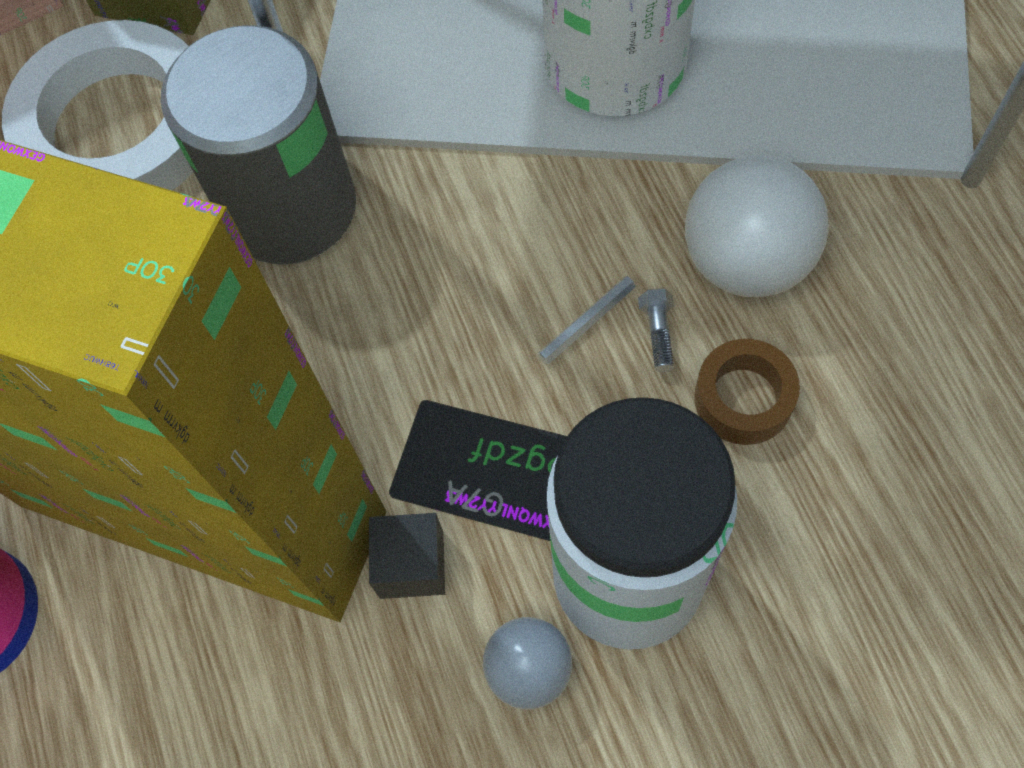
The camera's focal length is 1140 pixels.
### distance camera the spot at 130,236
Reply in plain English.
Seen from the camera, the spot at 130,236 lies at a depth of 0.300 m.

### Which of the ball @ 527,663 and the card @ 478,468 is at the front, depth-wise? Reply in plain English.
Looking at the ball @ 527,663 and the card @ 478,468, the camera sits closer to the ball.

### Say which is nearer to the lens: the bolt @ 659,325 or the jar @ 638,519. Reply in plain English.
Comparing the bolt @ 659,325 and the jar @ 638,519, the smaller distance from the camera belongs to the jar.

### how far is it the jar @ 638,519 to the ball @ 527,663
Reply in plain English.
Between the jar @ 638,519 and the ball @ 527,663, the distance is 0.117 m.

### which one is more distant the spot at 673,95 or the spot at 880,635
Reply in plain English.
Comparing the spot at 880,635 and the spot at 673,95, the more distant object is the spot at 673,95.

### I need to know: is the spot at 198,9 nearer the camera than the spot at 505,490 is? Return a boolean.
false

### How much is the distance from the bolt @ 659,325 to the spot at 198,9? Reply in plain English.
As the crow flies, the bolt @ 659,325 to the spot at 198,9 is 0.342 m.

